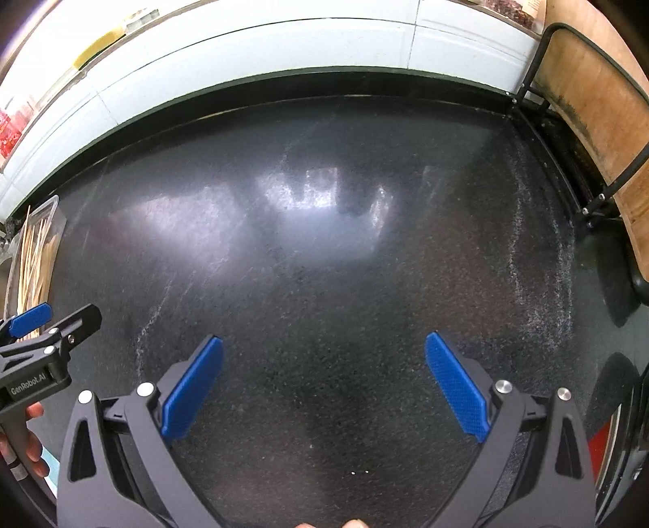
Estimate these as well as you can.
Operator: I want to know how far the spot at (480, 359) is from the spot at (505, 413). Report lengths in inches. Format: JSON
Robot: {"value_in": 5.5}
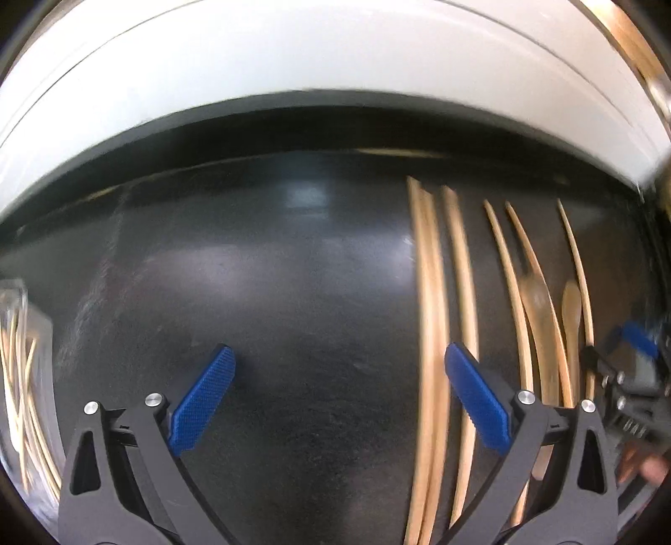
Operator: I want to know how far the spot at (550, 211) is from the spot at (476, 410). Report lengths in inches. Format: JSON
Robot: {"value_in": 7.2}
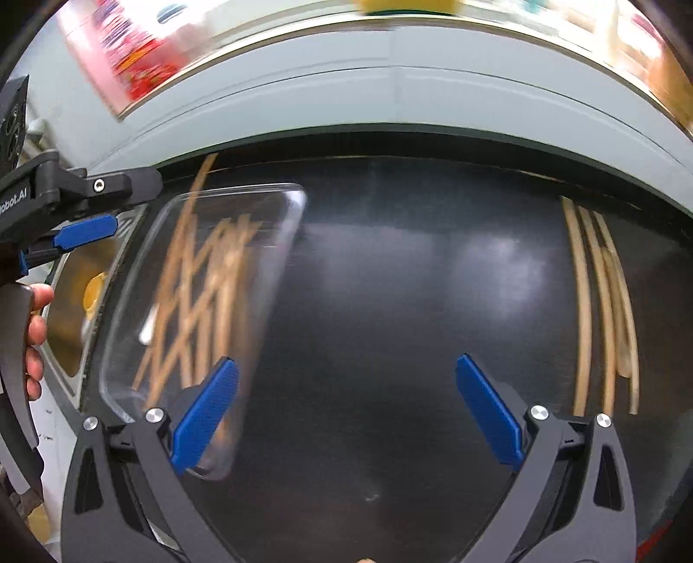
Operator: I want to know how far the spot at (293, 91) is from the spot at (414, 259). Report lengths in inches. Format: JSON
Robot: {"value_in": 9.2}
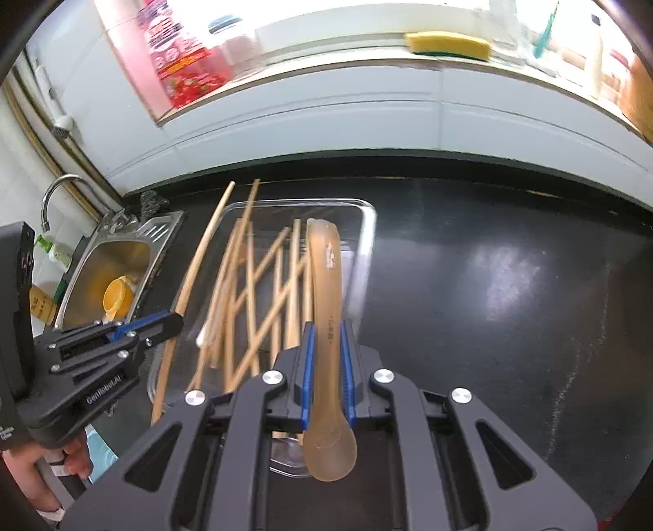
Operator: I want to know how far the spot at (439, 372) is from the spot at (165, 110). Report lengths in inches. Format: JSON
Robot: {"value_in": 21.9}
